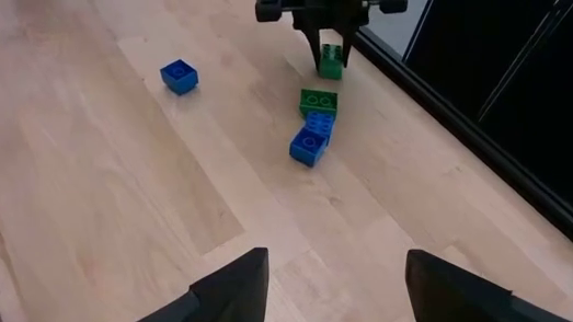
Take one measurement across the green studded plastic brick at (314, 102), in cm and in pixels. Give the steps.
True span ≈ 4.5 cm
Opposite edges: (300, 102), (336, 103)
Span in pixels = √((336 - 300)² + (103 - 102)²) = 36 px
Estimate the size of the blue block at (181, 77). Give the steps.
True span ≈ 4.1 cm
Opposite edges: (170, 63), (190, 89)
Span in pixels = √((190 - 170)² + (89 - 63)²) = 33 px
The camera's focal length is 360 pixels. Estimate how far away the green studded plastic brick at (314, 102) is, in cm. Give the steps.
Distance = focal length · true span / span in pixels = 360 · 4.5 / 36 = 45.0 cm
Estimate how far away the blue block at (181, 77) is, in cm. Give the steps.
Distance = focal length · true span / span in pixels = 360 · 4.1 / 33 = 44.7 cm
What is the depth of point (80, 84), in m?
0.431
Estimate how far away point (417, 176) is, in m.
0.419
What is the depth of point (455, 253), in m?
0.369
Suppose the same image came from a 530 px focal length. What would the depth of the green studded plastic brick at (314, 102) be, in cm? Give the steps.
Distance = focal length · true span / span in pixels = 530 · 4.5 / 36 = 66.2 cm
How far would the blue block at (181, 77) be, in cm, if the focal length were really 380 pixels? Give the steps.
Distance = focal length · true span / span in pixels = 380 · 4.1 / 33 = 47.2 cm
